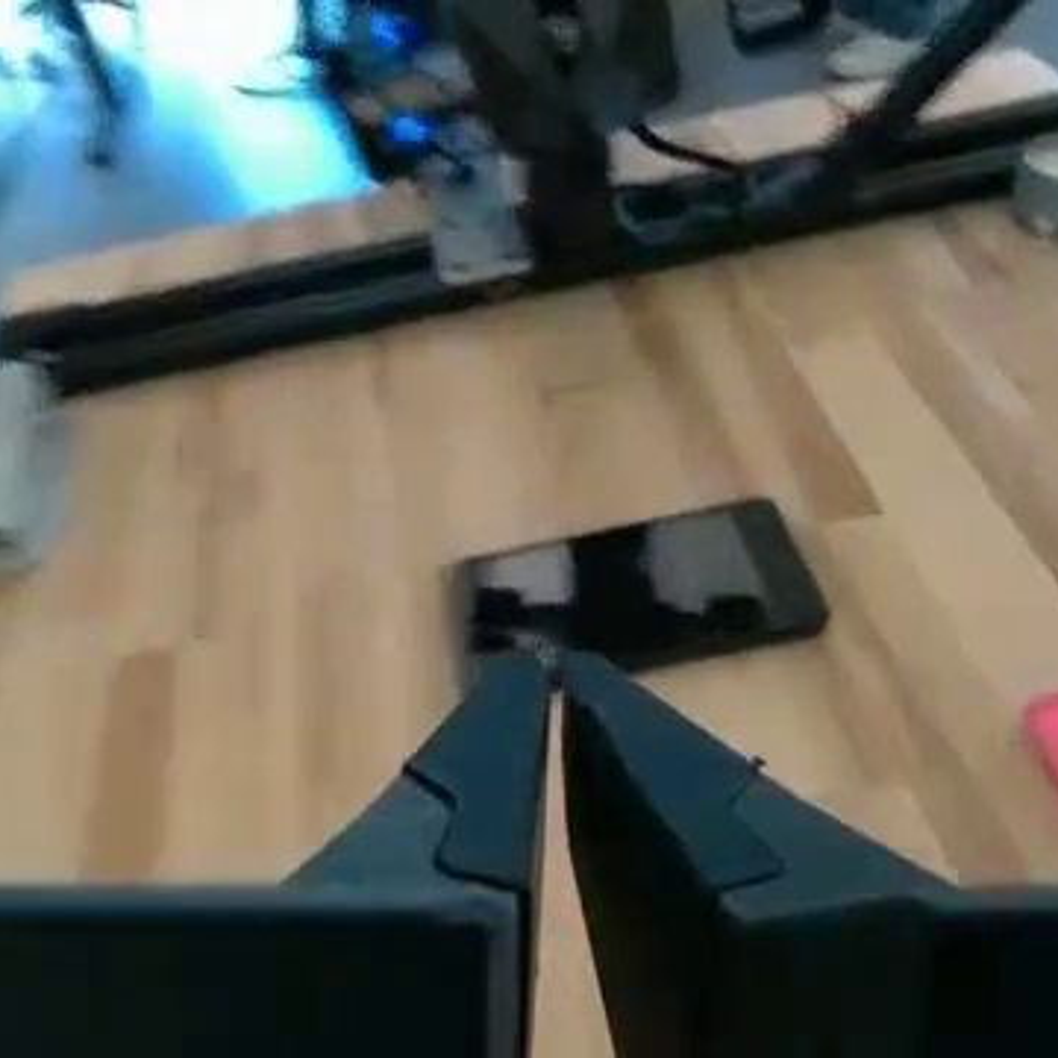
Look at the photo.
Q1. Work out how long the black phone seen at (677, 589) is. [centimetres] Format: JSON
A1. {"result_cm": 14.5}

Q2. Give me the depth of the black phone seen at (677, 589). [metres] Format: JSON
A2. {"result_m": 0.397}

